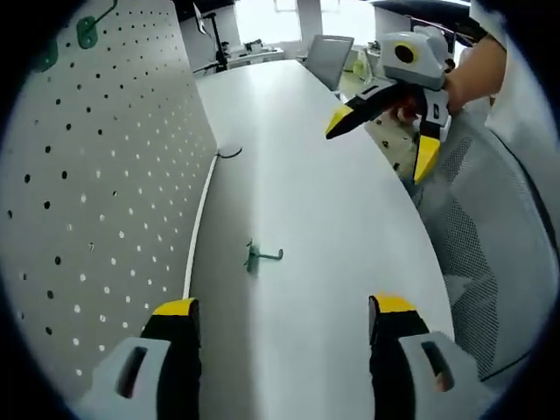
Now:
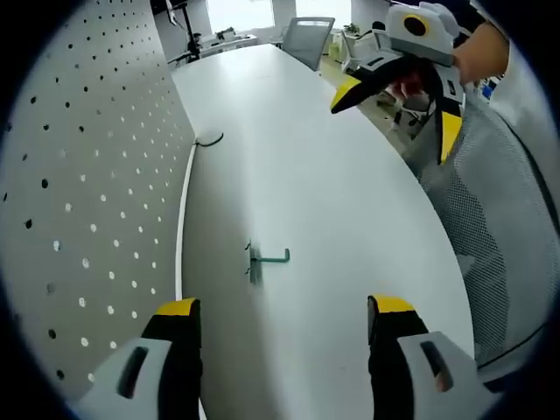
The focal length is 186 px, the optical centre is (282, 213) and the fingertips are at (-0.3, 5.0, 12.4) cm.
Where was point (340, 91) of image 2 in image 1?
[335, 118]
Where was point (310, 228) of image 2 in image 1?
[305, 234]
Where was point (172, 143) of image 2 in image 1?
[187, 150]
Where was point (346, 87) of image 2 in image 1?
[340, 115]
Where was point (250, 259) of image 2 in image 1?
[249, 253]
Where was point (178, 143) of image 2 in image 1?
[191, 151]
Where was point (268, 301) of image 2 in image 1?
[261, 291]
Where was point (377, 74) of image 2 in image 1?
[370, 102]
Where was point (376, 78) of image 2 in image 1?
[369, 106]
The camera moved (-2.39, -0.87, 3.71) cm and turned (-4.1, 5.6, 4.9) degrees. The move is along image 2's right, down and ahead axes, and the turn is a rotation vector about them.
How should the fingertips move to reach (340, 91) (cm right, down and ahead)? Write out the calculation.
Same point in image 1: (335, 118)
Lens distortion: too large to triangulate
Depth ≈ 15.1 cm
Right of the camera ≈ 5.9 cm
Down from the camera ≈ -12.4 cm
From the fingertips = (right, down, depth) − fingertips = (5.9, -12.4, 15.1) − (-0.3, 5.0, 12.4) = (6.2, -17.4, 2.7) cm
Between the fingers? no
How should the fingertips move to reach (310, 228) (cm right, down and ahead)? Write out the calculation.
Same point in image 1: (305, 234)
Lens distortion: small
With the camera's turn undone = (305, 234) rotated by (4.1, -5.6, -4.9) degrees = (288, 219)
Disparity in x = 288 − 310 = -22 px
Pixels from centre = 288 − 282 = 6 px
Depth = (focal length × move right − pixels from centre × move ahead) / disparity = (186 × (-2.39) − 6 × 3.71) / (-22) = (-444.54 − 22.26) / (-22) = -466.8 / (-22) = 21.2 cm
Right of the camera = (x − centre x) × depth / focal length = (310 − 282) × 21.2 / 186 = 3.2 cm
Down from the camera = (y − centre y) × depth / focal length = (228 − 213) × 21.2 / 186 = 1.7 cm
From the fingertips = (right, down, depth) − fingertips = (3.2, 1.7, 21.2) − (-0.3, 5.0, 12.4) = (3.5, -3.3, 8.8) cm
Between the fingers? no
